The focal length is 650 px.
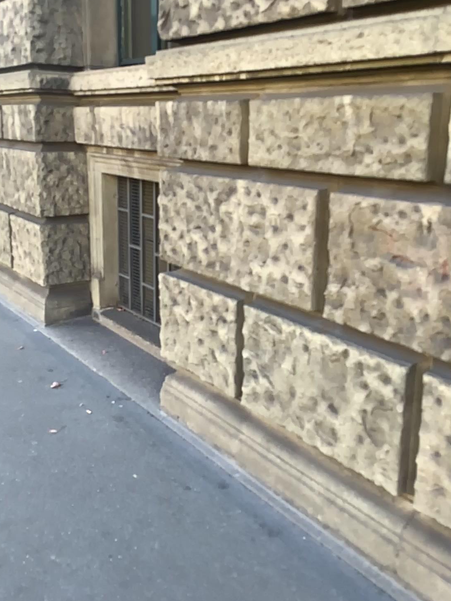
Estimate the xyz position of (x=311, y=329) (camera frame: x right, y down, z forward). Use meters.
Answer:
(0.31, 0.11, 2.38)

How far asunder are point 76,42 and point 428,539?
377cm

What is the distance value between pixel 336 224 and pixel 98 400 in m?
1.88

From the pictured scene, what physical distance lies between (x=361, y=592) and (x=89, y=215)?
3327 millimetres

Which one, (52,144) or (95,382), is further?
(52,144)

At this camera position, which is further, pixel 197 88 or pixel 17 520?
pixel 197 88

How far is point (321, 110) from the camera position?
218 centimetres

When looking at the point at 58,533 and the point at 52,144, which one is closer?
the point at 58,533

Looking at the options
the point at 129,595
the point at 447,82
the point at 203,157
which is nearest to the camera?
the point at 447,82

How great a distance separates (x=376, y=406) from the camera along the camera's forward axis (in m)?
2.18

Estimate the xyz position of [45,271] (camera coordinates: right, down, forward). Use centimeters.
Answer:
(-129, -21, 466)

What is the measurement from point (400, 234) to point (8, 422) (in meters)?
2.24

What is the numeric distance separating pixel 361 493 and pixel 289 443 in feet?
1.35

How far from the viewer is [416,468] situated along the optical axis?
2.06m

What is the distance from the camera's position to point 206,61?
263 cm

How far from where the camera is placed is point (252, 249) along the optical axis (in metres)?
2.60

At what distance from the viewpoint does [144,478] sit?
2.82 meters

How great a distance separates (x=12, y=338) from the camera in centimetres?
447

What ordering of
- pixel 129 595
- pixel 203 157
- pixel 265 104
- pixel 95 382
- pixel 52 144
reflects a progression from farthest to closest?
pixel 52 144
pixel 95 382
pixel 203 157
pixel 265 104
pixel 129 595

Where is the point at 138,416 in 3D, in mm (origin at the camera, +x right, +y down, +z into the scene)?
(-445, 591, 3362)

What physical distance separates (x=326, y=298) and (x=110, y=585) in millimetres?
1199

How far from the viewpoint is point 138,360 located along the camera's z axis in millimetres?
4029

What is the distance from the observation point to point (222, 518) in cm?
255
